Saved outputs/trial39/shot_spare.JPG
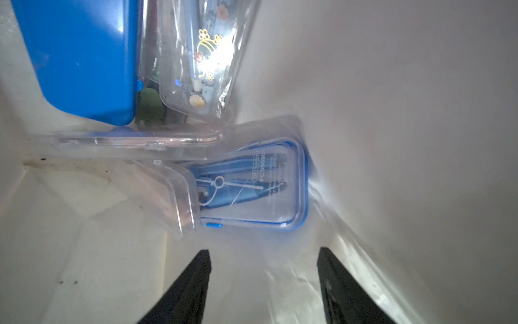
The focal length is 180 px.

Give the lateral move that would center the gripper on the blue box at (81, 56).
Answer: 4.6 in to the left.
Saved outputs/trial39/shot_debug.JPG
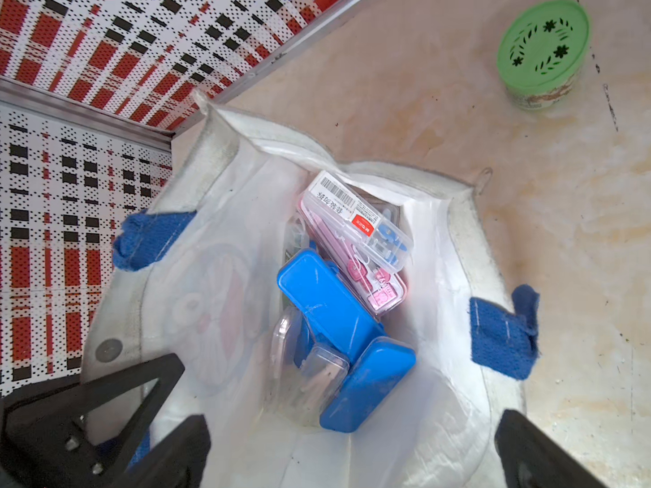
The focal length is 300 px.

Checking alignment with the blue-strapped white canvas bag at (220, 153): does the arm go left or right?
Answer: Left.
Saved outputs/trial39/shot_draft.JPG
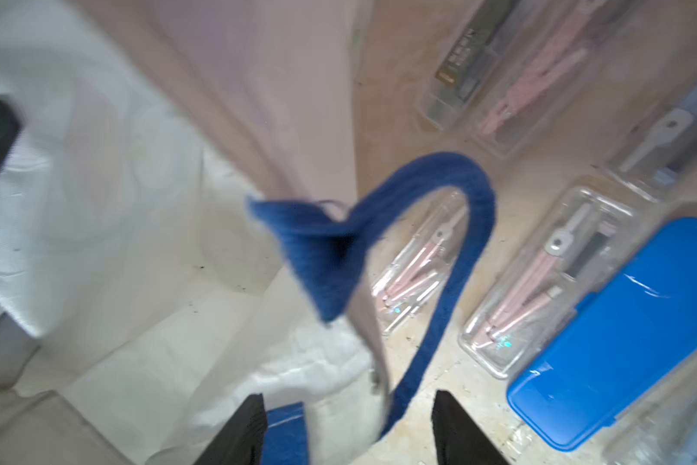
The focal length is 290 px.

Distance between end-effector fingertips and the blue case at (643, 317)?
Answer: Approximately 8.0 in.
